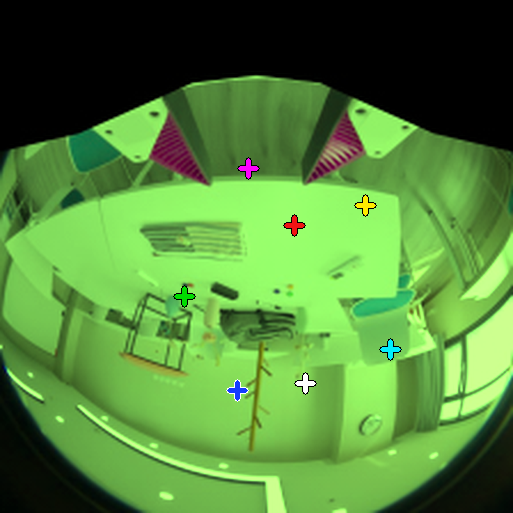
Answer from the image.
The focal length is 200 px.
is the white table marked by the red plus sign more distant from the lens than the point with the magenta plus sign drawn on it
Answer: Nope.
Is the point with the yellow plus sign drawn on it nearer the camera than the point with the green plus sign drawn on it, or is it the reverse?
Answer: The point with the yellow plus sign drawn on it.
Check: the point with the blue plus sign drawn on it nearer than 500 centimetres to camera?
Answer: Yep.
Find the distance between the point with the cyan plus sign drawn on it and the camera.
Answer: About 108.6 centimetres.
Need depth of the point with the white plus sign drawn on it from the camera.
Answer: About 254.1 centimetres.
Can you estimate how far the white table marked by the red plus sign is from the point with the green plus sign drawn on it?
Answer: About 80.2 centimetres.
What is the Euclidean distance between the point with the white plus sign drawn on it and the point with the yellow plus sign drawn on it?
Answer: About 296.2 centimetres.
